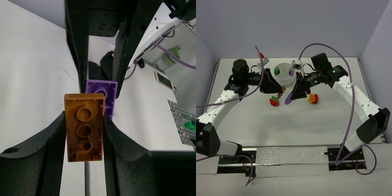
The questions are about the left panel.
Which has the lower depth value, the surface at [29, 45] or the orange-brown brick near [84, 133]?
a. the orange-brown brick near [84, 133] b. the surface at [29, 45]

a.

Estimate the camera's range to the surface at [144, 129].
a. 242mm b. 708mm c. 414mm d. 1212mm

b.

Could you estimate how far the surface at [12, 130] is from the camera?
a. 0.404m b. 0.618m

a.

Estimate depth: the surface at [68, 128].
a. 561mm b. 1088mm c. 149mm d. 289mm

c.

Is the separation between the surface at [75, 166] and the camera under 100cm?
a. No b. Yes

b.

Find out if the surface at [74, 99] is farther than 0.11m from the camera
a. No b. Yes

b.

